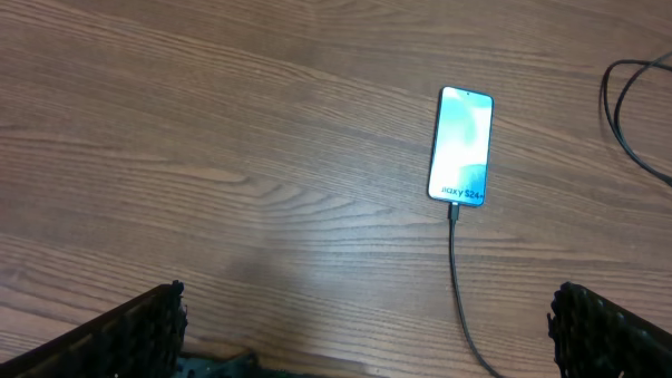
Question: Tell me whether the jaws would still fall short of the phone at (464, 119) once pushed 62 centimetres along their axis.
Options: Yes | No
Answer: No

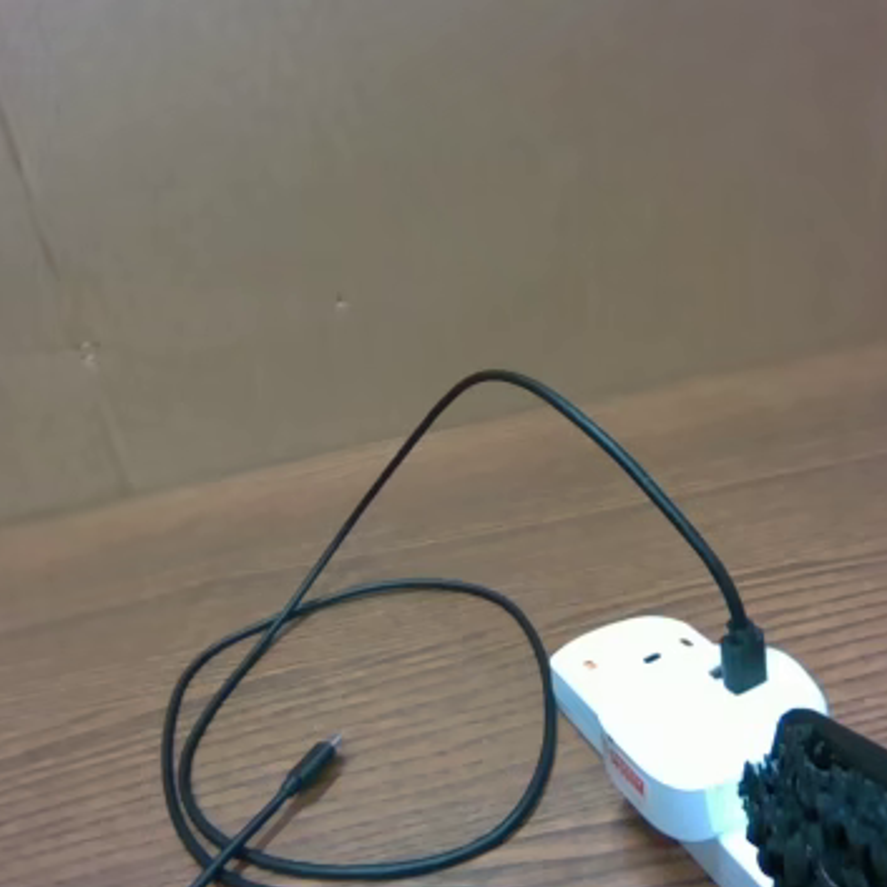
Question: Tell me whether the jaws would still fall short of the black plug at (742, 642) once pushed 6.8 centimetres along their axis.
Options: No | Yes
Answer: Yes

